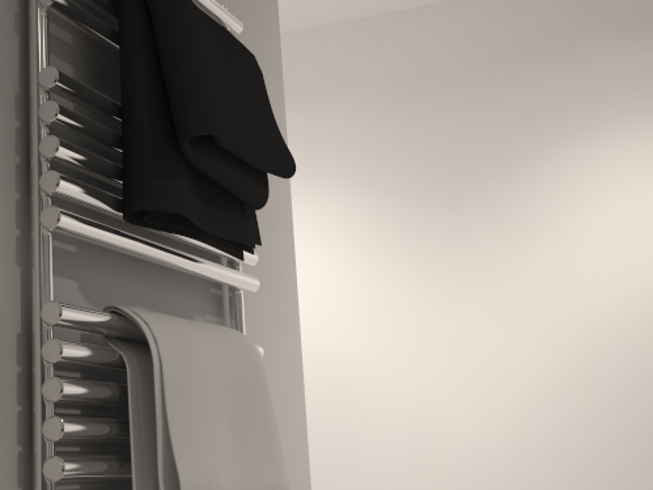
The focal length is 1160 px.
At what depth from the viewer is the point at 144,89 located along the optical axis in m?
1.21

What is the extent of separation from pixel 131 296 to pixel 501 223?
1.86 m

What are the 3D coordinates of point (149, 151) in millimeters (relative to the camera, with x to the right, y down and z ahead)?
(-180, -96, 1197)

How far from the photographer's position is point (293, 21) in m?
3.26

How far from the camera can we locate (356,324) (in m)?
3.12

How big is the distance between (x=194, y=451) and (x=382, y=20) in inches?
89.0

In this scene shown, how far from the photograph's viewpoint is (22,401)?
1082mm

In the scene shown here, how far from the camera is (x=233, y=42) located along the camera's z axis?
4.55 ft

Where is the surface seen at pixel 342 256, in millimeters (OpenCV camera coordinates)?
(44, 29, 3170)

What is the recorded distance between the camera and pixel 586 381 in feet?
9.47

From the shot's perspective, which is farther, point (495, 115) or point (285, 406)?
point (495, 115)

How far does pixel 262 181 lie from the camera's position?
141 cm

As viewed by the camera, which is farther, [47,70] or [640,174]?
[640,174]

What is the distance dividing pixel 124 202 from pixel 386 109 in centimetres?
206

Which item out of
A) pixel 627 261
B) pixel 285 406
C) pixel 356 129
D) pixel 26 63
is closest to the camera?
pixel 26 63

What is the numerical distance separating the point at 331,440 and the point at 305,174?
731mm

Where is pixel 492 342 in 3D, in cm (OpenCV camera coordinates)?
(43, 25, 299)

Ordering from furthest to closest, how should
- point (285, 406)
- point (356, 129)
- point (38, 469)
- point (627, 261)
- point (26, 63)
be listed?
point (356, 129) → point (627, 261) → point (285, 406) → point (26, 63) → point (38, 469)

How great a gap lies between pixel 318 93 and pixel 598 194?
0.85 meters

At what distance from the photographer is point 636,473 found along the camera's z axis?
111 inches

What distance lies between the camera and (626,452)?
2830mm

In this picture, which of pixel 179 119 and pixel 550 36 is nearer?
pixel 179 119

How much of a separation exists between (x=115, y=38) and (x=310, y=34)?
211 cm
